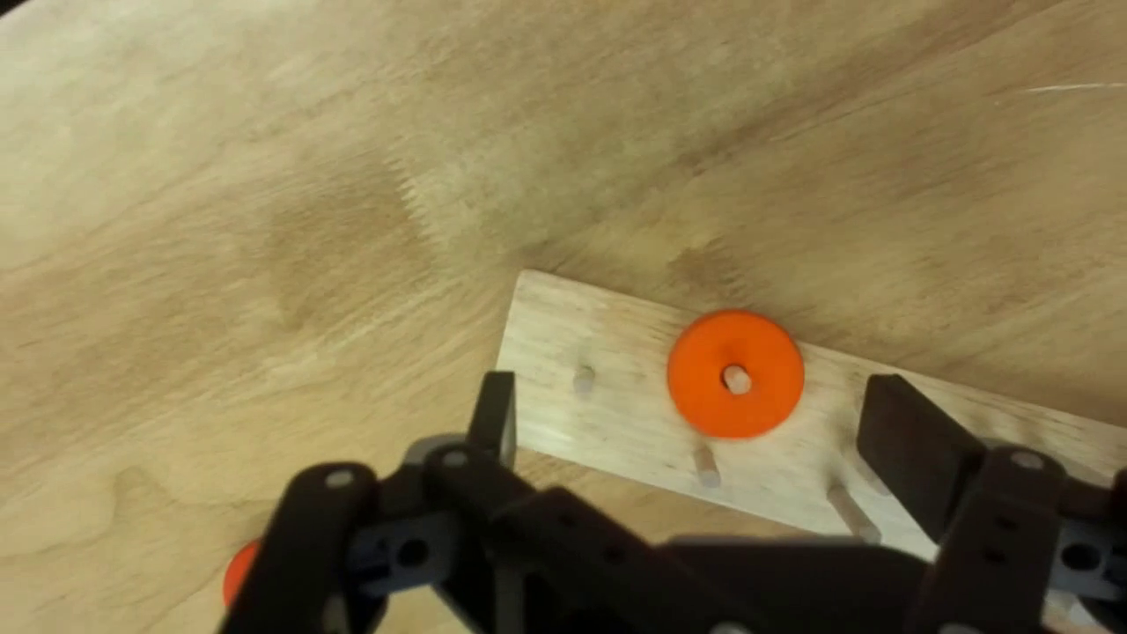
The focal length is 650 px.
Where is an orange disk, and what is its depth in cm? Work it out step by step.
Location: (733, 337)
Opposite edges: (667, 374), (803, 374)
Span in the image = 803 - 667 = 136 px
Physical span ≈ 3.9 cm
Distance from the camera = focal length * physical span / span in the image = 650 * 3.9 / 136 = 18.6 cm
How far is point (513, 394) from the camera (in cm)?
14.4
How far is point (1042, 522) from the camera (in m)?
0.091
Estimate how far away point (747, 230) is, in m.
0.195
